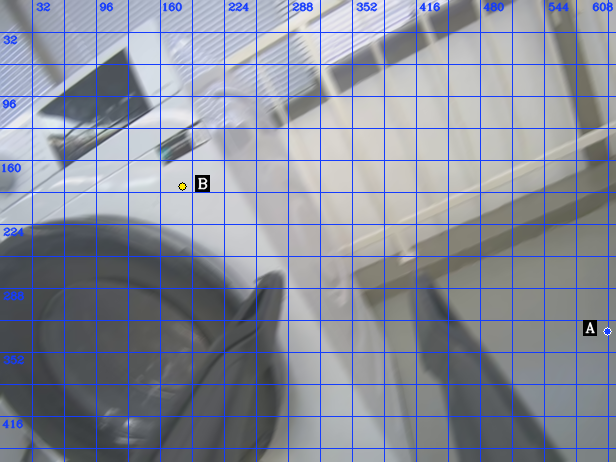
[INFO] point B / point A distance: 81.6 centimeters
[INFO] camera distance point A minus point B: 18.4 centimeters
